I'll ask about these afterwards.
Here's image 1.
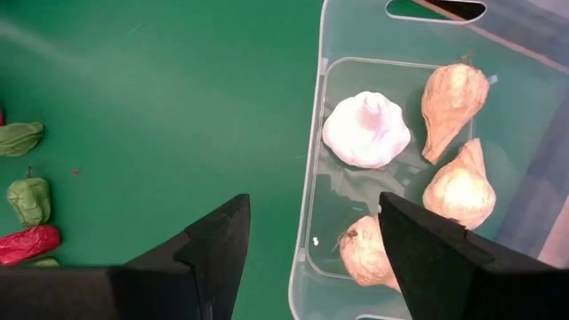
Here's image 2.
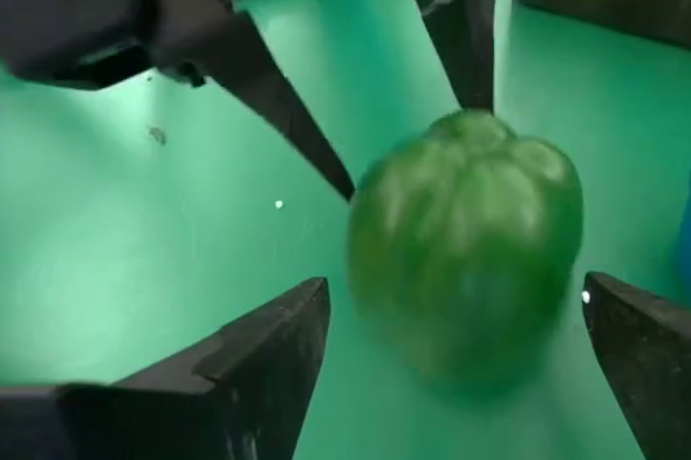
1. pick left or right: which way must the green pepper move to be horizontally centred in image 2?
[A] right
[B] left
[B]
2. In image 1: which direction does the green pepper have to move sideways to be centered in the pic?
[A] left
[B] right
[B]
